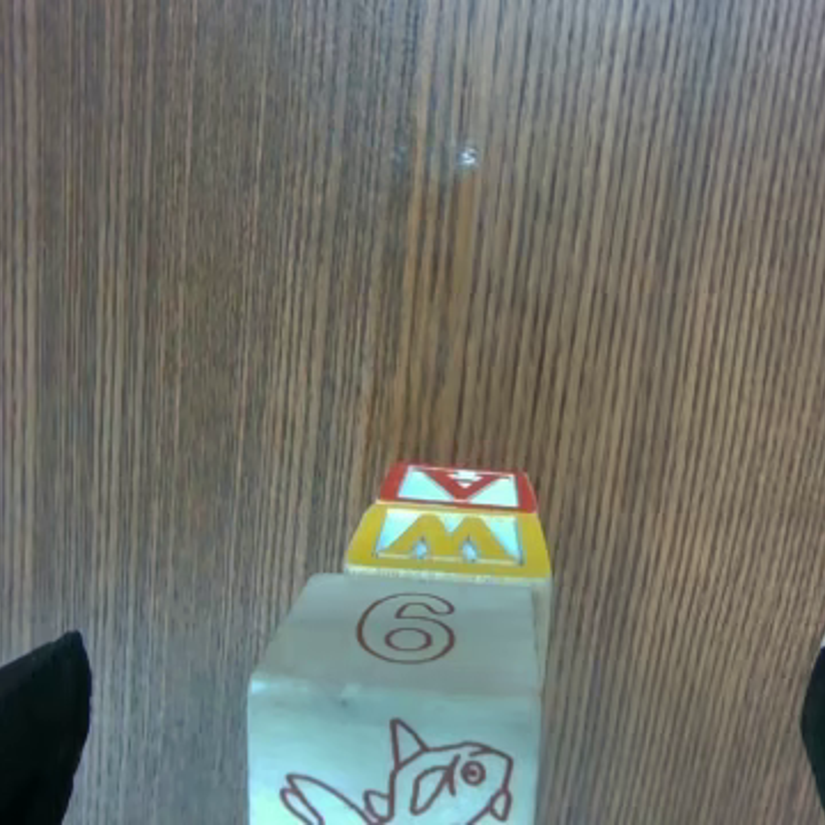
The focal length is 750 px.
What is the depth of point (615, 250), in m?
0.154
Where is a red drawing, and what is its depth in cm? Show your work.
Position in the image: (404, 638)
Edges: (358, 629), (450, 629)
Size in pixels = 450 - 358 = 92 px
True size ≈ 1.1 cm
Distance = focal length · true size / size in pixels = 750 · 1.1 / 92 = 9.0 cm
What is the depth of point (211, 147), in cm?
15.4
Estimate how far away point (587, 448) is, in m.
0.161
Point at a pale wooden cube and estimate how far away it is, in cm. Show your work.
Position in the image: (395, 684)
Edges: (248, 700), (539, 700)
Size in pixels = 539 - 248 = 291 px
True size ≈ 3.0 cm
Distance = focal length · true size / size in pixels = 750 · 3.0 / 291 = 7.7 cm
